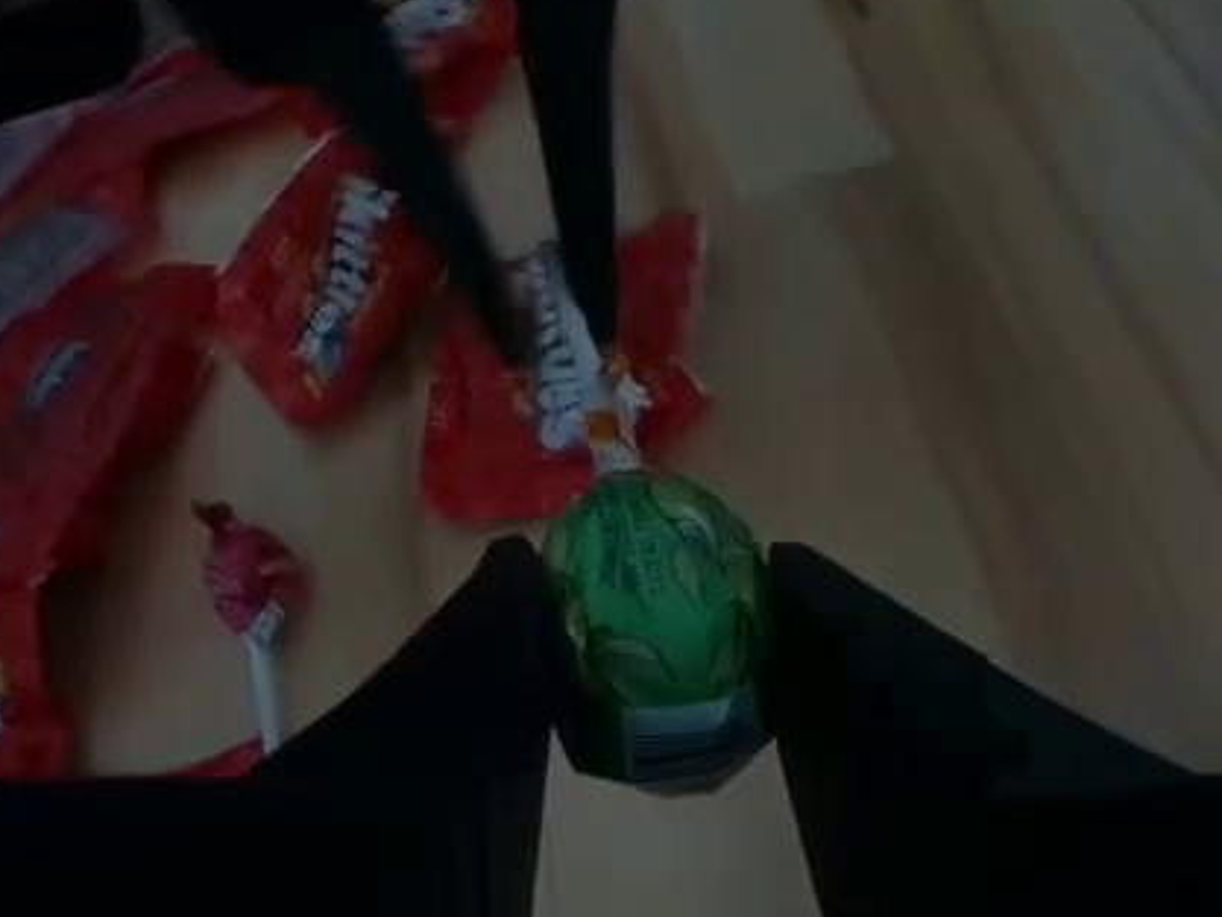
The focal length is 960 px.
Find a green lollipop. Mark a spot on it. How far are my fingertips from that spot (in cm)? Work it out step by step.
Where the fingertips would meet: pixel (665, 582), depth ~ 10.9 cm
Green lollipop: pixel (654, 555), depth ~ 9.4 cm
Ahead = object depth - fingertip depth = 9.4 - 10.9 = -1.5 cm
Right of the fingertips ~ -0.3 cm
Down from the fingertips ~ -0.5 cm
Straight-line distance = sqrt(ahead**2 + right**2 + down**2) = sqrt((-1.5)**2 + (-0.3)**2 + (-0.5)**2) = 1.6 cm
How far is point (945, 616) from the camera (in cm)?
18.4
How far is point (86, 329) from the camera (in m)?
0.26
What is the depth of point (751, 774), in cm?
17.9
